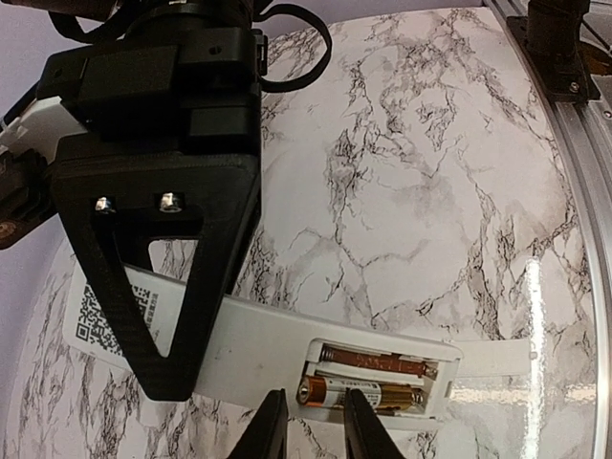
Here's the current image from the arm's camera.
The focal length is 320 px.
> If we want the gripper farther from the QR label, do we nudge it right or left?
right
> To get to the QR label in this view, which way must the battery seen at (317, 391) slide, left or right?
left
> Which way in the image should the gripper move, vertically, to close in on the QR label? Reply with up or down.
up
